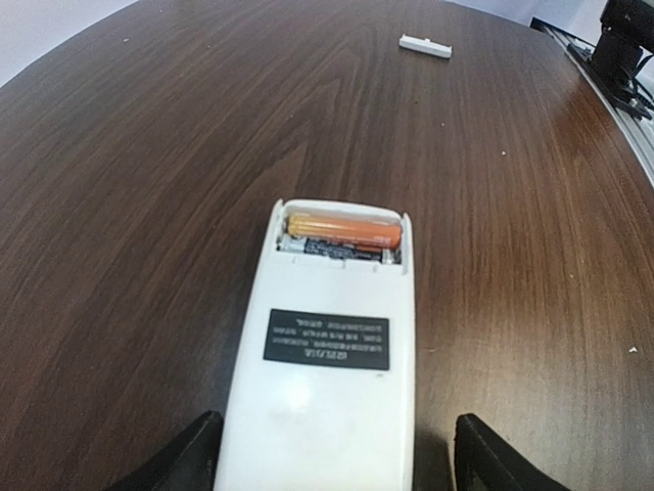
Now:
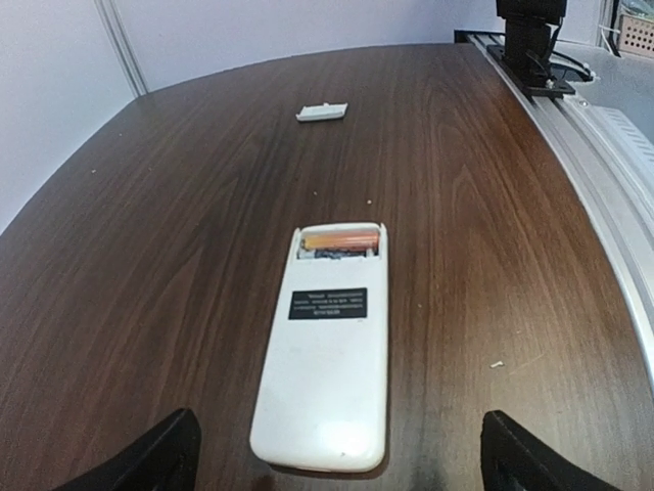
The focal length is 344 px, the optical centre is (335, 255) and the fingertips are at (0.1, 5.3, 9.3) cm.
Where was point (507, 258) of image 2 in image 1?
[628, 251]
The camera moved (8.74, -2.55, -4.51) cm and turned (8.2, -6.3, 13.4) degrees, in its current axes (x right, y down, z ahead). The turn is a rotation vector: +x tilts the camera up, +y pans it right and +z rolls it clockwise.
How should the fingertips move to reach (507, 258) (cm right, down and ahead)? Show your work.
In image 1: (628, 251)
Lens distortion: too large to triangulate
Depth by eye: about 18.1 cm
Right of the camera: about 9.9 cm
Down from the camera: about 0.1 cm
From the fingertips = (right, down, depth) - fingertips = (9.9, 0.1, 18.1) - (0.1, 5.3, 9.3) = (9.8, -5.2, 8.8) cm
Would the fingertips close on that exact spot? no
